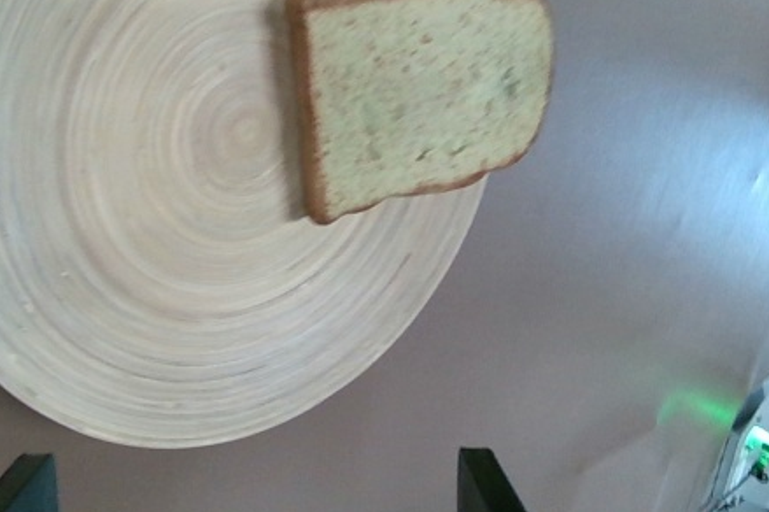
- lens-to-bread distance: 13.6in
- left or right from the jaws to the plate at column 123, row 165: left
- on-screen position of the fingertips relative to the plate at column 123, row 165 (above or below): below
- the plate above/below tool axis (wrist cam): up 2.7in
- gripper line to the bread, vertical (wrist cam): up 4.0in
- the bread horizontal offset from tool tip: right 2.7in
